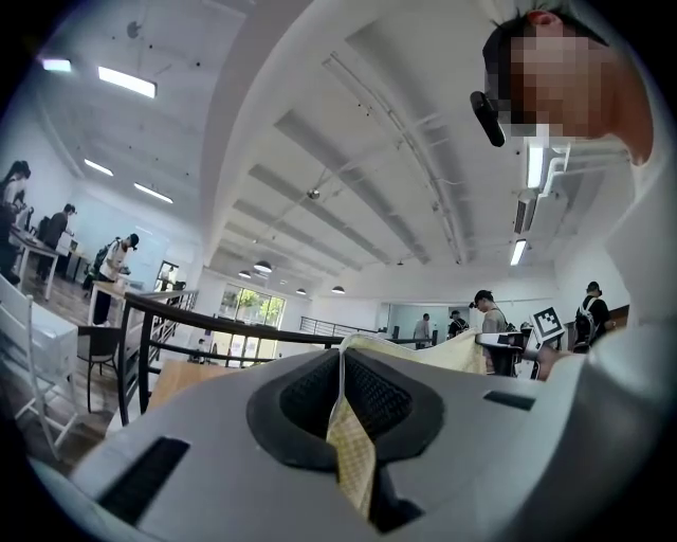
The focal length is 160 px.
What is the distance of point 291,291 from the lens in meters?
7.076

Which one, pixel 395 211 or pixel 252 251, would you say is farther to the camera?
pixel 252 251

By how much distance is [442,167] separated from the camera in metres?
2.020

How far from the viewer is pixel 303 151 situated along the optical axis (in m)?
2.408

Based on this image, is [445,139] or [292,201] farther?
[292,201]

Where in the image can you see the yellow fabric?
(350, 454)

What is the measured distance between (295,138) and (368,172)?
1.364m

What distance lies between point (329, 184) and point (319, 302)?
540.8cm

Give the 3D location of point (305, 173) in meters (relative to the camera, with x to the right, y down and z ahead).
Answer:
(-0.693, -1.953, 2.881)

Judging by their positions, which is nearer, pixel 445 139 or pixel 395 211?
pixel 445 139

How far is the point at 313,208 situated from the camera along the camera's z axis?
385.2cm

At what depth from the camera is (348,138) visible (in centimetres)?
203.3

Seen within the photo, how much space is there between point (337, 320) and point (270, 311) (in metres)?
2.983

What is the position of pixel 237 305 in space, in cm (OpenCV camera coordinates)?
(-429.1, 148.0, 596.6)

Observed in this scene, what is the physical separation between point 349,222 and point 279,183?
81.23 inches

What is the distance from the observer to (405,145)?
1.734m

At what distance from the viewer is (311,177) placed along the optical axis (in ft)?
9.753

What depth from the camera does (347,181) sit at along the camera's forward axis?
108.17 inches
